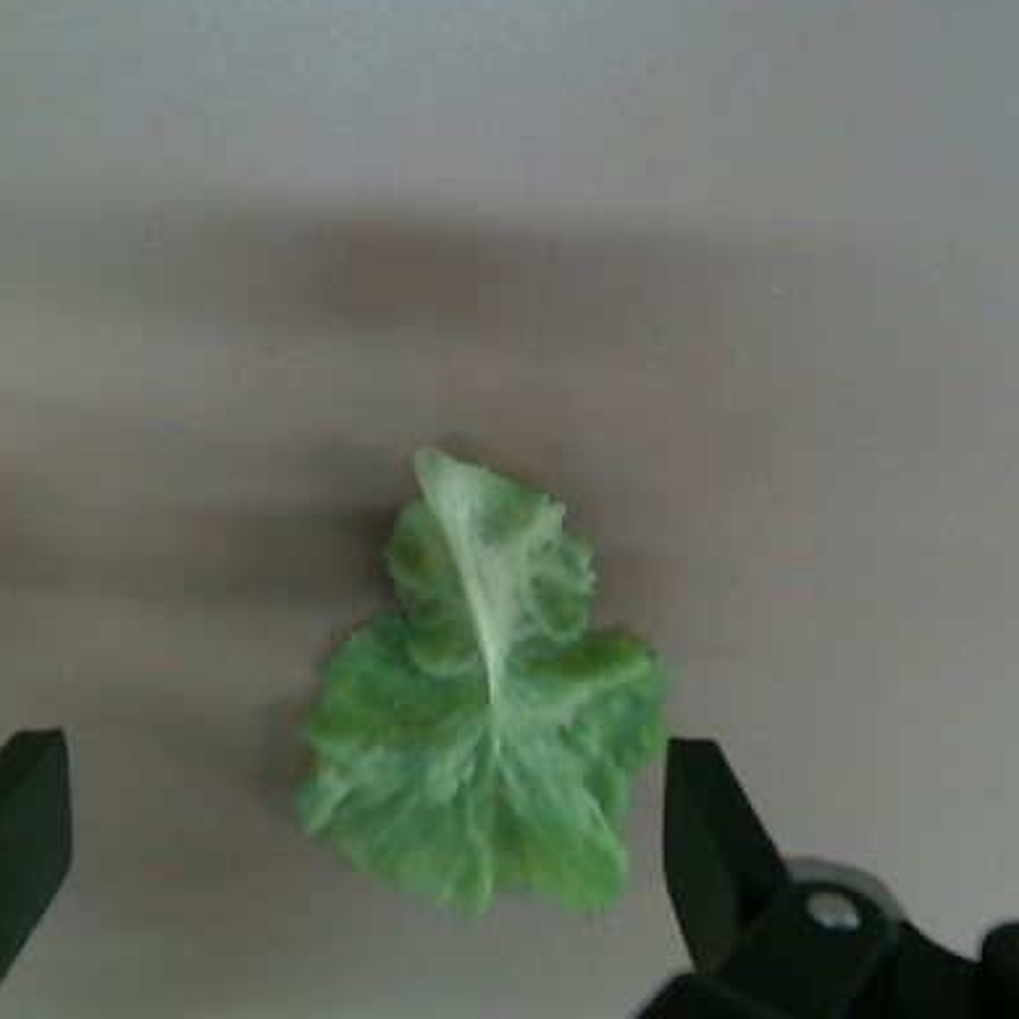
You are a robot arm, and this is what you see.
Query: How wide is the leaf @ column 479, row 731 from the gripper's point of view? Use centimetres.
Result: 10.7
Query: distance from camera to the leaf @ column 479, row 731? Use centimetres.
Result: 31.5
